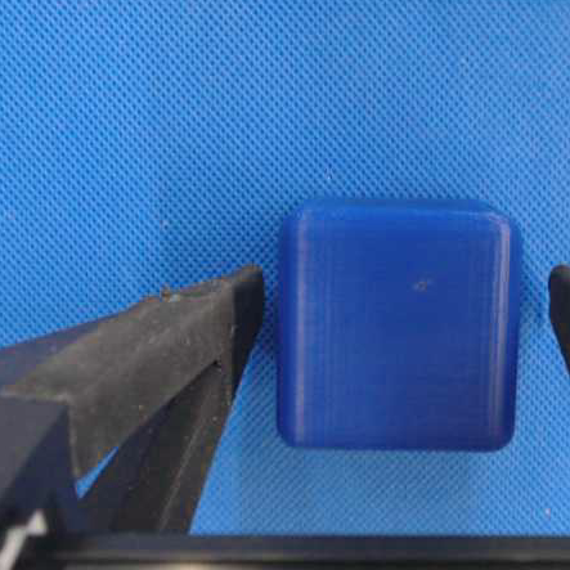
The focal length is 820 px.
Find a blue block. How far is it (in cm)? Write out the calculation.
Position in the image: (399, 290)
Edge pixels: (396, 448), (401, 202)
Apparent size = sqrt((401 - 396)^2 + (448 - 202)^2) = 246 px
Real size: about 3.9 cm
Depth = focal length * real size / apparent size = 820 * 3.9 / 246 = 13.0 cm
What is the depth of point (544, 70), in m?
0.163
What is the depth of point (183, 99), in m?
0.162
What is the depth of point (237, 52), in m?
0.161
